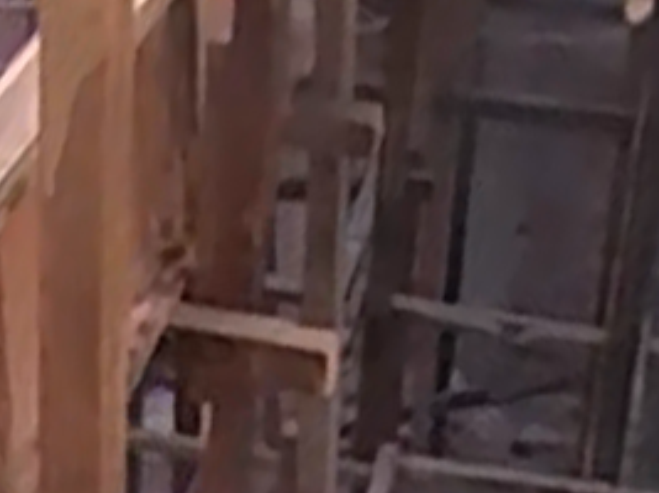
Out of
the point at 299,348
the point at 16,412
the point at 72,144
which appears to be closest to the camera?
the point at 72,144

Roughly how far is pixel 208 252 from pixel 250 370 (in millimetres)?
162

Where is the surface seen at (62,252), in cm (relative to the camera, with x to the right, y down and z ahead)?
(-20.6, 0.5, 150.7)

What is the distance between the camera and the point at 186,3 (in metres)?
2.199

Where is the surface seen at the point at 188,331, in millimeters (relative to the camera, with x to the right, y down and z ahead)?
(-155, 94, 2149)

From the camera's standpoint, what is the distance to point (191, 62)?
86.69 inches

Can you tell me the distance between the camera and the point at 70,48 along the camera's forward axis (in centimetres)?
141.8

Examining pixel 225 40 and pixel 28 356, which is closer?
pixel 28 356

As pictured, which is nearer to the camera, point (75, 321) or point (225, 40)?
point (75, 321)

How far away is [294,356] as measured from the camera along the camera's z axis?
211.2 cm

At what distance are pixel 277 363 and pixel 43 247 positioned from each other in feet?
2.123

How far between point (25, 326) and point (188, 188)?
68.2 centimetres

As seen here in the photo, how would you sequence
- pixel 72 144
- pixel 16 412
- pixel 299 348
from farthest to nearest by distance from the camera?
pixel 299 348 → pixel 16 412 → pixel 72 144

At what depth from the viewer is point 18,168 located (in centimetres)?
152.8

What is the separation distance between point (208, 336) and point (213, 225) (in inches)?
5.10

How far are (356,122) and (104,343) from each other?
1404mm

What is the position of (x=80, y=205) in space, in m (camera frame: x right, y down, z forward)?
(-0.190, -0.031, 1.484)

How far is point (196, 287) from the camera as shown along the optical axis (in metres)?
2.253

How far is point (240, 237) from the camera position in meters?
2.203

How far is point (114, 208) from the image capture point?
4.929 feet

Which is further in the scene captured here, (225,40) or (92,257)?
(225,40)

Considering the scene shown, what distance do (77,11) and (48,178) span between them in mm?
169

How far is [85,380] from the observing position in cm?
157.4
